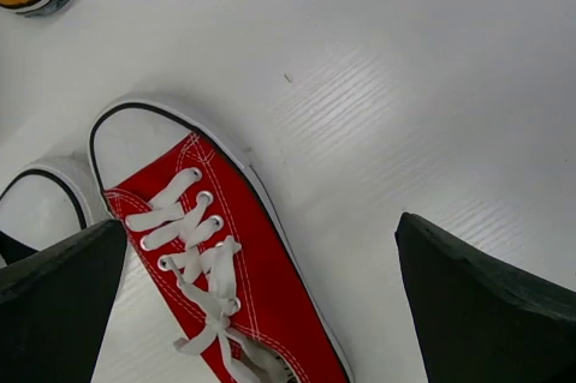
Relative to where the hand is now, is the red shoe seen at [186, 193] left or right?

Left.

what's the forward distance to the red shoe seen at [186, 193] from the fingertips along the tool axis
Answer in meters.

0.084 meters.

